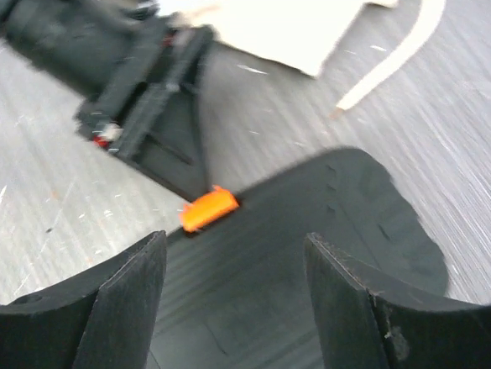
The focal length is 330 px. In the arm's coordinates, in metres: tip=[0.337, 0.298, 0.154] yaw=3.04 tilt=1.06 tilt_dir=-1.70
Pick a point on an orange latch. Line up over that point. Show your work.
Orange latch: at (216, 203)
Going straight down, the gripper lands at: (230, 246)
Error right in the picture ~ -0.010 m
Error up in the picture ~ 0.028 m
Picture right, in the arm's axes = (cos(yaw), sin(yaw)) = (cos(3.04), sin(3.04)) = (-0.995, 0.101)
Picture up, in the arm's axes = (-sin(yaw), cos(yaw)) = (-0.101, -0.995)
Move = error right * picture right + error up * picture up = -0.010 * (-0.995, 0.101) + 0.028 * (-0.101, -0.995) = (0.007, -0.029) m
Goal = tip + move = (0.337, 0.298) + (0.007, -0.029) = (0.344, 0.269) m
Distance to move = sqrt(0.007**2 + (-0.029)**2) = 0.030 m
Lined up before moving (within 0.02 m)? 0.030 >= 0.02, so no
